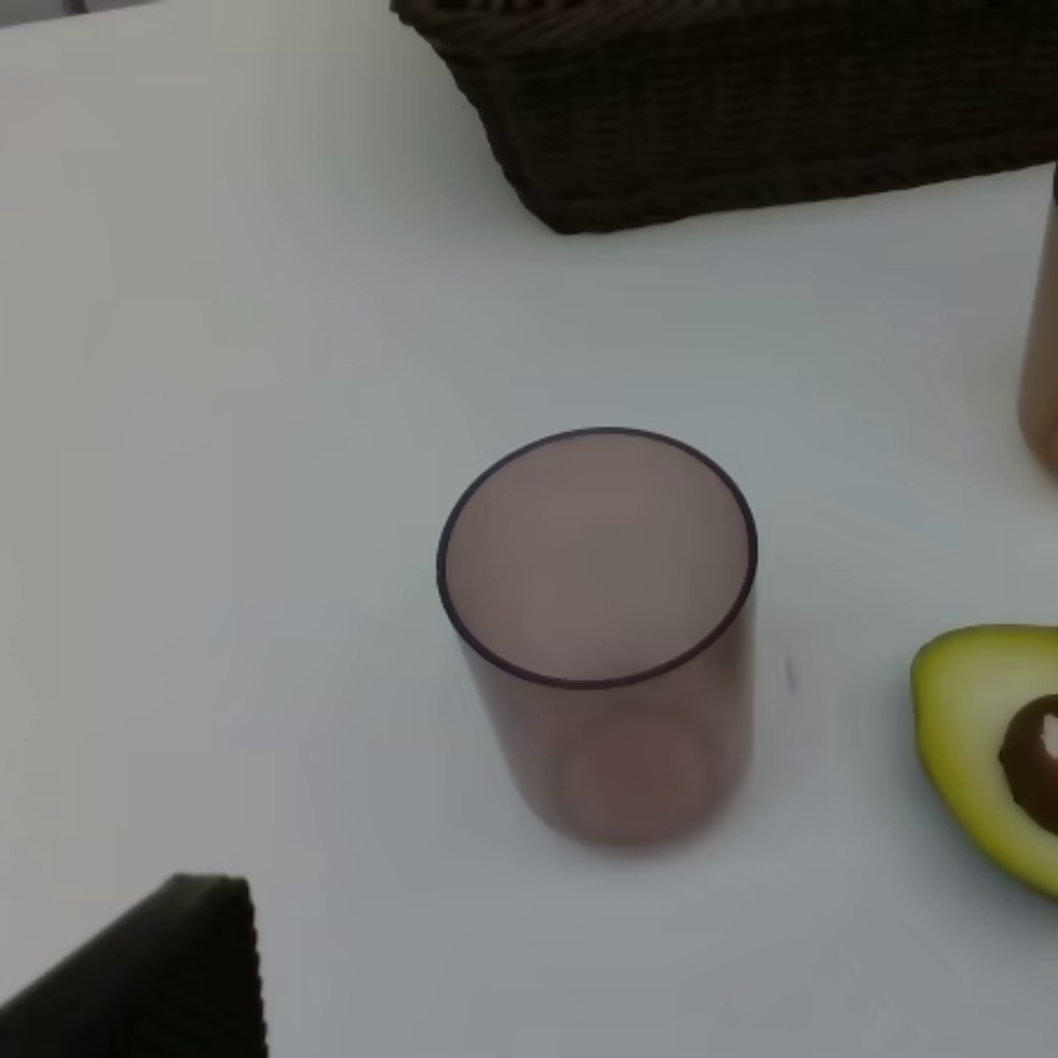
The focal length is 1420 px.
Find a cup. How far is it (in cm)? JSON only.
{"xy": [597, 557], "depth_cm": 37.2}
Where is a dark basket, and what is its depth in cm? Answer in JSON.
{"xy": [632, 111], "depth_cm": 46.9}
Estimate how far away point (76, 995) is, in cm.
9.0
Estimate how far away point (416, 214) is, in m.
0.532
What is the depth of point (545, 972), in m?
0.365
